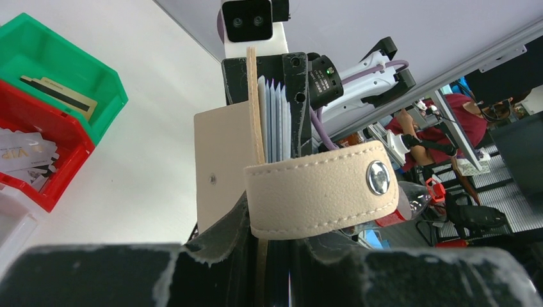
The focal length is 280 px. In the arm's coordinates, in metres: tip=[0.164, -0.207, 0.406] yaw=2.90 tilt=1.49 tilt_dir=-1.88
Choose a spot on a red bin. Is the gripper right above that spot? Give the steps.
Red bin: at (45, 192)
Where the gripper would land: (92, 281)
Offset right in the picture: about -0.098 m
Offset up in the picture: about 0.094 m
Picture right, in the arm's axes = (cos(yaw), sin(yaw)) = (cos(2.90), sin(2.90)) = (-0.971, 0.239)
Picture up, in the arm's axes = (-sin(yaw), cos(yaw)) = (-0.239, -0.971)
Move = offset right * picture right + offset up * picture up = -0.098 * (-0.971, 0.239) + 0.094 * (-0.239, -0.971) = (0.073, -0.115) m
New position = tip + move = (0.164, -0.207) + (0.073, -0.115) = (0.237, -0.322) m
Distance to move = sqrt(0.073^2 + (-0.115)^2) = 0.136 m
Lined up (within 0.02 m)? 0.136 >= 0.02, so no
